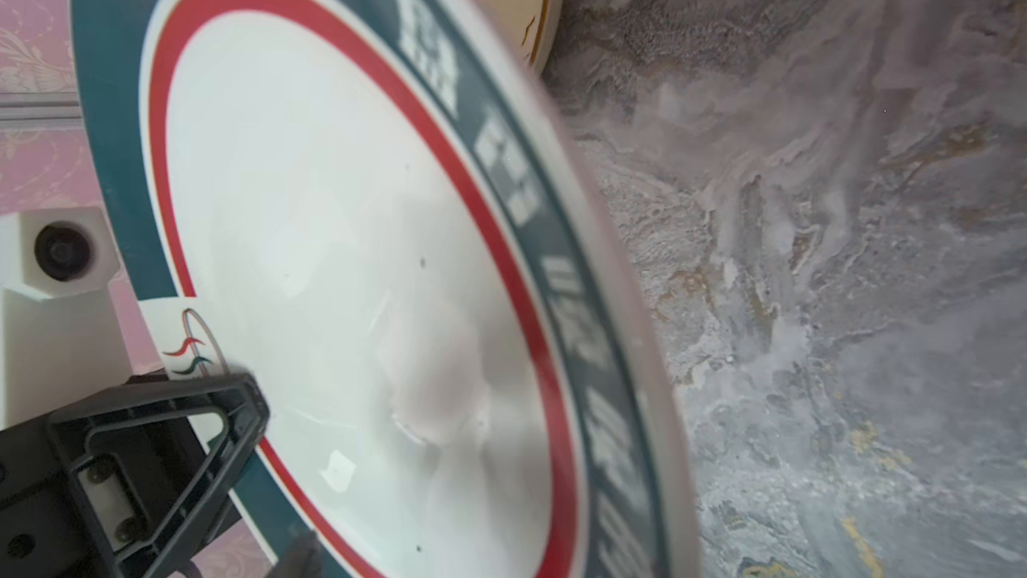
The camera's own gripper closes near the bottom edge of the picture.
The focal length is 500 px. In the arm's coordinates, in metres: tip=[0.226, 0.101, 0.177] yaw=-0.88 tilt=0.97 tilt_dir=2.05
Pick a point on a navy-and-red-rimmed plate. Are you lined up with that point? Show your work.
Navy-and-red-rimmed plate: at (365, 232)
Going straight down, the gripper lands at: (827, 340)
Gap right in the image ≈ -0.022 m
Gap up in the image ≈ 0.057 m
Image right, in the arm's axes = (cos(yaw), sin(yaw)) = (cos(-0.88), sin(-0.88)) = (0.637, -0.771)
Image up, in the arm's axes = (-sin(yaw), cos(yaw)) = (0.771, 0.637)
Move = gap right × image right + gap up × image up = -0.022 × (0.637, -0.771) + 0.057 × (0.771, 0.637) = (0.030, 0.053) m
New position = tip + move = (0.226, 0.101) + (0.030, 0.053) = (0.256, 0.154) m
Length of the move = √(0.030² + 0.053²) = 0.061 m
Lined up (within 0.02 m)? 0.061 ≥ 0.02, so no
